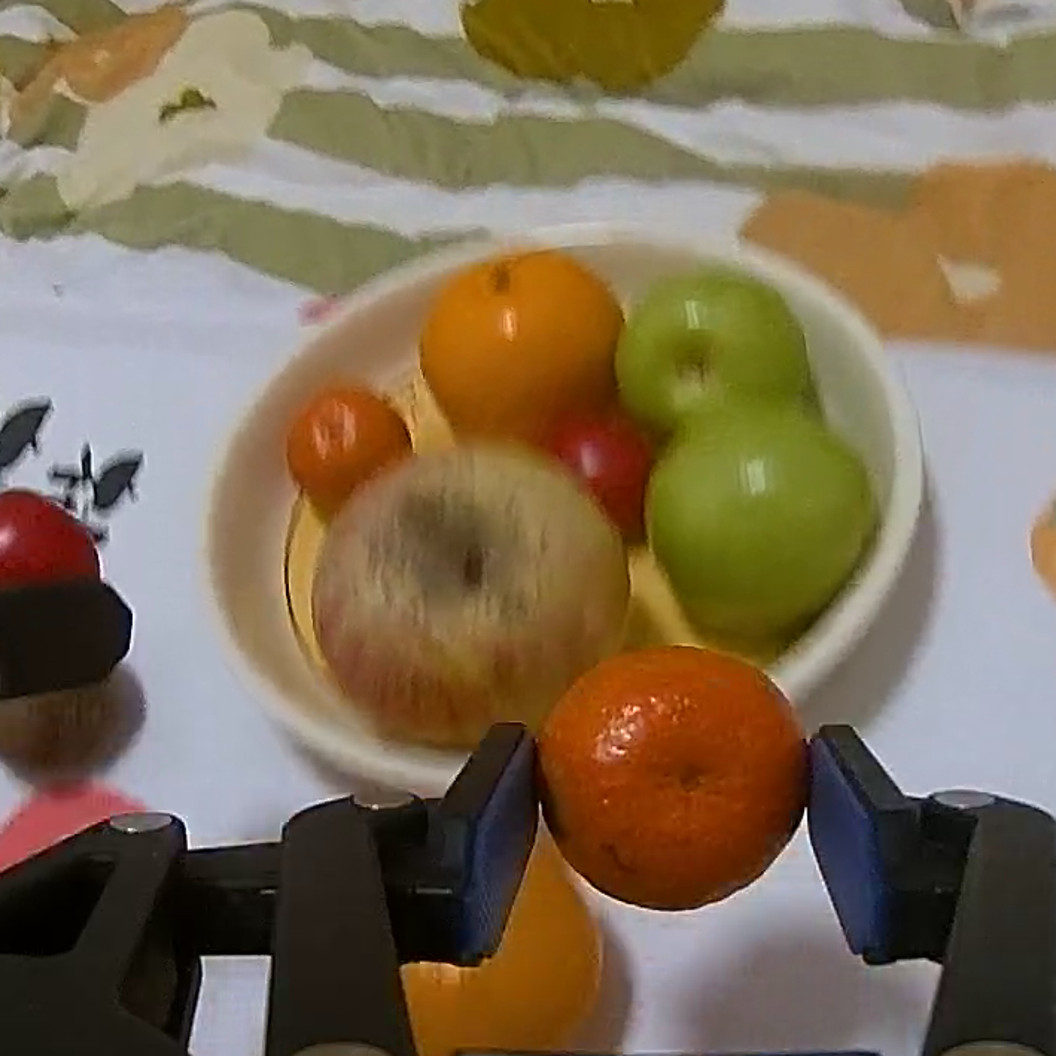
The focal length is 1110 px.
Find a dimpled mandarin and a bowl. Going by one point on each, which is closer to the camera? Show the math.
Dimpled mandarin: pixel (673, 775), depth ≈ 13.2 cm
Bowl: pixel (886, 407), depth ≈ 29.7 cm
Depths: 13.2 < 29.7
Answer: dimpled mandarin
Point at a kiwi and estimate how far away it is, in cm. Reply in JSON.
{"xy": [45, 727], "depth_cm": 26.7}
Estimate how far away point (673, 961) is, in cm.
23.8
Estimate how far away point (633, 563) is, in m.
0.305
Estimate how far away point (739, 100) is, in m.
0.792
